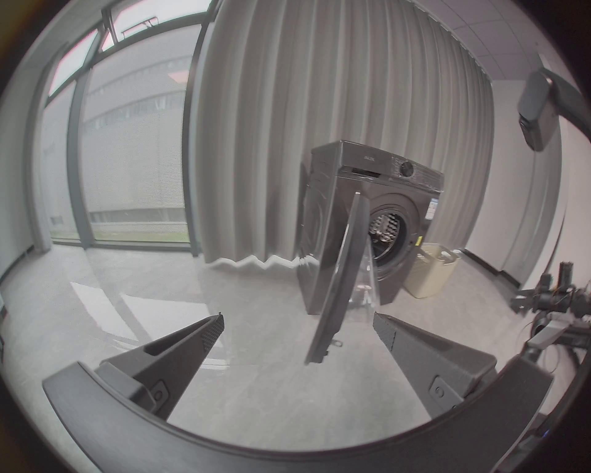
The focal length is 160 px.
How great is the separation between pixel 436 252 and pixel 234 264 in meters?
1.68

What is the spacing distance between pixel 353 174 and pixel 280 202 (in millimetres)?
639

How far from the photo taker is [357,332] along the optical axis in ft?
2.41

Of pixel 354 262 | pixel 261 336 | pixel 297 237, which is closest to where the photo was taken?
pixel 354 262

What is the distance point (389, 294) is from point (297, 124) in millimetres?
1169

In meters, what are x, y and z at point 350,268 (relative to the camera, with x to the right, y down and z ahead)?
(0.081, 0.047, 0.225)

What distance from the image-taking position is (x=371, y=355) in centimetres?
60.5

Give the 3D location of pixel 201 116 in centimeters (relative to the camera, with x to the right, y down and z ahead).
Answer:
(-52.9, -67.2, 69.1)

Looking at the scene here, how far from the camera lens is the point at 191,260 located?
1139 mm

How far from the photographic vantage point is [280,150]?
36.39 inches

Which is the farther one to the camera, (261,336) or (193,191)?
(193,191)

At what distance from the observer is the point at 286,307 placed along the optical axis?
2.838 ft

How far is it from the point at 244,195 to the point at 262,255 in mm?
454

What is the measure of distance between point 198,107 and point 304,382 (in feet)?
4.71

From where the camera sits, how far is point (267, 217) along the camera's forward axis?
3.454 ft

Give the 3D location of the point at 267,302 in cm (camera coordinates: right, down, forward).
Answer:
(-16.0, 38.6, 88.0)

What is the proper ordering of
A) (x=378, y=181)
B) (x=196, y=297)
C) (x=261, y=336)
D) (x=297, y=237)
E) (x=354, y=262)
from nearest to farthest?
(x=354, y=262) → (x=378, y=181) → (x=261, y=336) → (x=196, y=297) → (x=297, y=237)

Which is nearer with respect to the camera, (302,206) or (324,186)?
(324,186)

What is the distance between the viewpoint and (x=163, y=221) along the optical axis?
3.767ft

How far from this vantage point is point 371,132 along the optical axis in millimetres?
942

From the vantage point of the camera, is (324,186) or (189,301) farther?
(189,301)

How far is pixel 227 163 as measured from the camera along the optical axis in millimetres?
865

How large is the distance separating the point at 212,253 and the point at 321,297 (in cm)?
82.9
